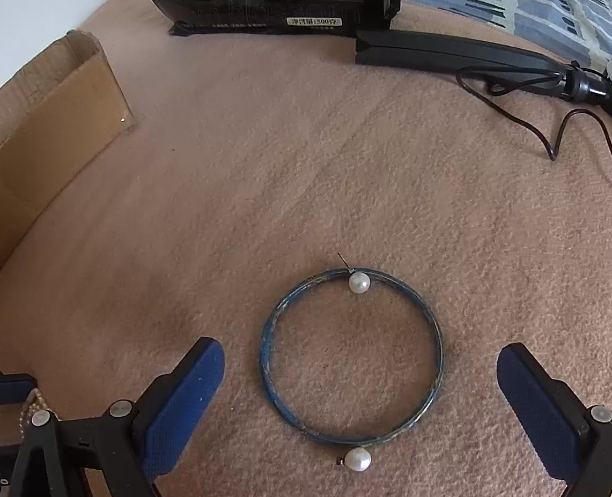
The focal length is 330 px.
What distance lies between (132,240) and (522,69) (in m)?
0.268

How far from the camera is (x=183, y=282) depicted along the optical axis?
0.460ft

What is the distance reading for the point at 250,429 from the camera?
0.358ft

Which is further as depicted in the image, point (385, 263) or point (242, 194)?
point (242, 194)

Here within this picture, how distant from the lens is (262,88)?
201 millimetres

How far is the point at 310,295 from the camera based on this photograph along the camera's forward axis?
0.431 ft

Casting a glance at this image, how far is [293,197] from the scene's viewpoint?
0.508 feet

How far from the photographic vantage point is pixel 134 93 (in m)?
0.223

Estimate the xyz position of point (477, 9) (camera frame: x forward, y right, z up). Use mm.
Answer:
(291, 201, 305)

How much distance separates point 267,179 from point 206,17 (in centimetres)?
21.3

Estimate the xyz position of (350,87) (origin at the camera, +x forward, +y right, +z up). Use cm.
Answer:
(19.2, 2.6, 10.3)

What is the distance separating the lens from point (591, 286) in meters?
0.115

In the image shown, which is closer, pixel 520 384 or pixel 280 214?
pixel 520 384

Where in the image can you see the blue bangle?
(352,354)

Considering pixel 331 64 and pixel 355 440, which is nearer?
pixel 355 440

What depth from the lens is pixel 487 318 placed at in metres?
0.118

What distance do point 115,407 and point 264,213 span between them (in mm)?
106

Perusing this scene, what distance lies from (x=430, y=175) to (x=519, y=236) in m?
0.054
